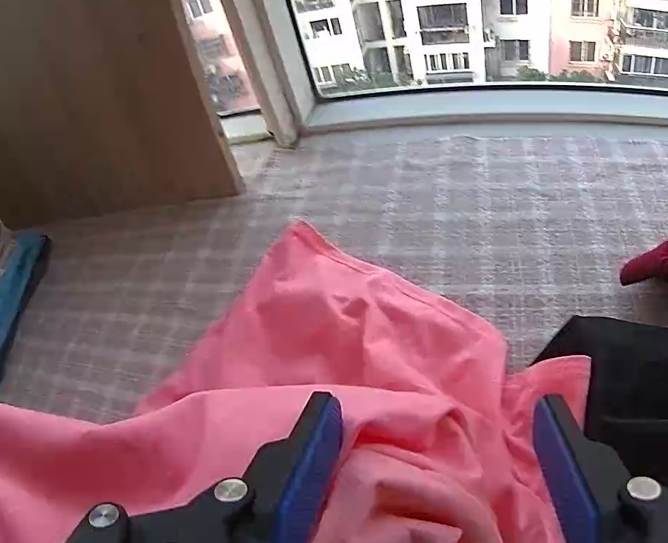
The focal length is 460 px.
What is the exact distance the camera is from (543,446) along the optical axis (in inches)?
3.77

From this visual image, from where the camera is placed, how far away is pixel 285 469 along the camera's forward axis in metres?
0.087

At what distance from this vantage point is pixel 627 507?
60 millimetres

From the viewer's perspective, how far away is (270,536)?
0.071m

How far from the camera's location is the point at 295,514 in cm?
8.0
